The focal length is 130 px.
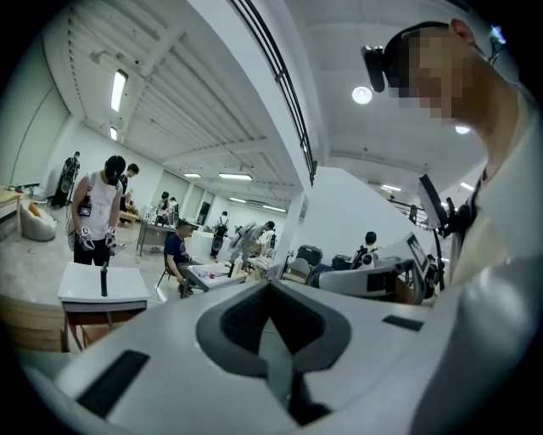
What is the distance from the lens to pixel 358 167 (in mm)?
5330

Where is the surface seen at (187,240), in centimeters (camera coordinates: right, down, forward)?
(-306.7, 86.4, 433.3)

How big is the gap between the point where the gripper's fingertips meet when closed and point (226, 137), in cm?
268.8

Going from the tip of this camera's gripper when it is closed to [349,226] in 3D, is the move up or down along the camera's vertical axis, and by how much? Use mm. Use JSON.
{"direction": "down", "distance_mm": 172}

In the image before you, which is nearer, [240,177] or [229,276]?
[229,276]

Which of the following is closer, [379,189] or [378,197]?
[378,197]

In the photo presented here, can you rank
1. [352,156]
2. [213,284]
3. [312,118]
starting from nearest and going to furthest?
1. [213,284]
2. [312,118]
3. [352,156]

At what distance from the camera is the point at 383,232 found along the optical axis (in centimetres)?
273.7

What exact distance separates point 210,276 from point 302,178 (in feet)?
8.177

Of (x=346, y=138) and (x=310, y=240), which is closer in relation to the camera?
(x=310, y=240)

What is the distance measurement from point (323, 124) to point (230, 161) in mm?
3349

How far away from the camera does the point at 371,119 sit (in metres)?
2.760

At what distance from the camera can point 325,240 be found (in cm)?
327.6

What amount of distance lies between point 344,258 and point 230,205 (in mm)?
5038

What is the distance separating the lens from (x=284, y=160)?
2.037 meters

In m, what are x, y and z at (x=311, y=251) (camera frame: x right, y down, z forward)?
(0.967, 0.747, 2.759)

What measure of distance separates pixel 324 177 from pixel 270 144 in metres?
2.513

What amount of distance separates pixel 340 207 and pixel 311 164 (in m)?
1.627

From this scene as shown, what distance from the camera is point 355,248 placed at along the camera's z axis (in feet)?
9.639

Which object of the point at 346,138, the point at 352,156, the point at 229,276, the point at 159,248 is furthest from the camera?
the point at 352,156

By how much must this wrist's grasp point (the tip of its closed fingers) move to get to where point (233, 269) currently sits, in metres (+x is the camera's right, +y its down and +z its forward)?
(-0.417, 0.547, 1.287)

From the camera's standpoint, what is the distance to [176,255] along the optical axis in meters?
1.541

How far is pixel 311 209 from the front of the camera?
3.642 metres

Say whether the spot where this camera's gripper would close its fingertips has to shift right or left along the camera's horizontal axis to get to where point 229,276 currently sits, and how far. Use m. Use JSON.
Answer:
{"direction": "left", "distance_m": 0.462}

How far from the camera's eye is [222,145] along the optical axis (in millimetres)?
2382

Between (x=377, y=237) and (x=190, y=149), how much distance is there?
5.473 metres

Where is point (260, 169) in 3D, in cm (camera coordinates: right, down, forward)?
(-20.9, -125.6, 317.4)
